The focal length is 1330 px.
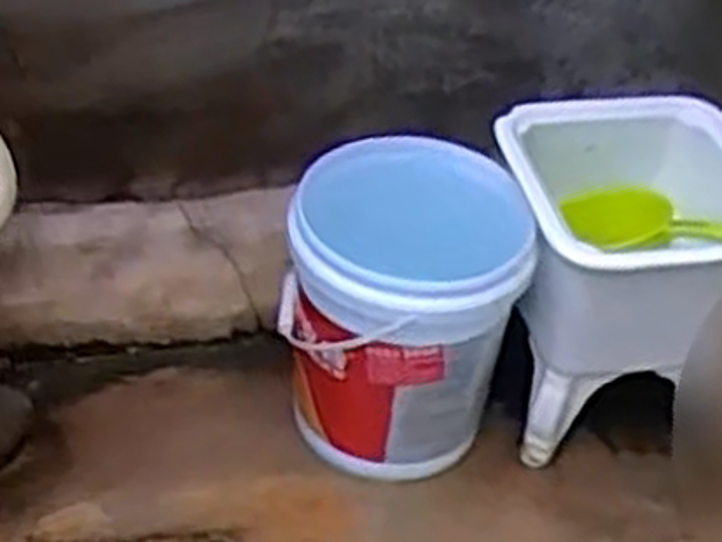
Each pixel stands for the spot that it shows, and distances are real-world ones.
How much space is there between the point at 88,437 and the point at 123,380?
106mm

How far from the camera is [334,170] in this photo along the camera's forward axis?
72.36 inches

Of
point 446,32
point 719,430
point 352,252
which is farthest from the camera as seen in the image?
point 446,32

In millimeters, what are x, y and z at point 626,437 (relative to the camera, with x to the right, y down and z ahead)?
(380, 238, 1909)

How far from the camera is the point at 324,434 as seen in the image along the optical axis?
195.3cm

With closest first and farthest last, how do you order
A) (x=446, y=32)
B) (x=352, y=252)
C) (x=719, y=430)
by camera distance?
(x=352, y=252) < (x=719, y=430) < (x=446, y=32)

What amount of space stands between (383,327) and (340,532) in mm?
326

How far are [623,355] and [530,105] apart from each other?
39.0 centimetres

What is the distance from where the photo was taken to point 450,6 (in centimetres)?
210.9

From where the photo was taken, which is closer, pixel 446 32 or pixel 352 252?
pixel 352 252

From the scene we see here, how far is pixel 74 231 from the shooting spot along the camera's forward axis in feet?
6.82

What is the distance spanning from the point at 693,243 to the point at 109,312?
89.4cm

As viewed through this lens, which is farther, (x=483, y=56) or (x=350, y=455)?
(x=483, y=56)

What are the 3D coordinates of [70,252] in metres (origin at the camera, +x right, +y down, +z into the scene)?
(-0.448, -0.028, 2.045)

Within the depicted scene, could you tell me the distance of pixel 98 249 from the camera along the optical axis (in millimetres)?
2089

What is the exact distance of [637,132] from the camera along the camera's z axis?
192.7cm

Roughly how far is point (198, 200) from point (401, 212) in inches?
19.19

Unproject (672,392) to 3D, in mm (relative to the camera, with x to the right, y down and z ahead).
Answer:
(443, 173, 1897)

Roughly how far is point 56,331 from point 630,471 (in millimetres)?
888

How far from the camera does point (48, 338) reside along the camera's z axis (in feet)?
6.71

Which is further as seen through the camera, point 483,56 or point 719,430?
point 483,56

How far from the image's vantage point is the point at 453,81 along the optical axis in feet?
6.91

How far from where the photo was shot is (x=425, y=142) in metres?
1.94
